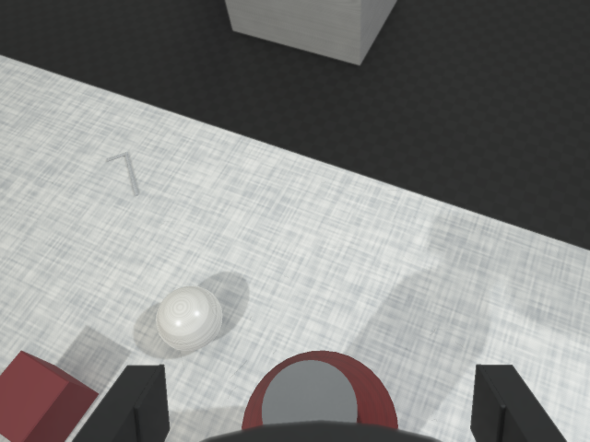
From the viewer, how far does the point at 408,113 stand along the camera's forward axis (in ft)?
4.369

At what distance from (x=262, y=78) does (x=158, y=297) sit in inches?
46.92

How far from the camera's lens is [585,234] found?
1.096 m

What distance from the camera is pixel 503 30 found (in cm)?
145.9

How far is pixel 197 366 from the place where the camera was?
1.099 feet

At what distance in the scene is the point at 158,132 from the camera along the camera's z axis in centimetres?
44.5

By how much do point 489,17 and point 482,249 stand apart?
1.404 meters

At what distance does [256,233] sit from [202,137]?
11.3 cm

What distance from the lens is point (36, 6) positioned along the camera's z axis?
5.680ft

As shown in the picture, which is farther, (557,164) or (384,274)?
(557,164)

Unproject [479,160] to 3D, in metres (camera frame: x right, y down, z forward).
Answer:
(0.480, -0.157, 1.230)

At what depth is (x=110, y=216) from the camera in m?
0.405

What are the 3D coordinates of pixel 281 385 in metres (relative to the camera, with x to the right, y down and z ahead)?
(-0.004, 0.053, 0.156)

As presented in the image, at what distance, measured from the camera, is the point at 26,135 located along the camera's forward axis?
0.459 m

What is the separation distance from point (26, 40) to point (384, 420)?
1844 millimetres

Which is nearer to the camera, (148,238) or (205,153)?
(148,238)

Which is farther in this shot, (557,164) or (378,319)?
(557,164)
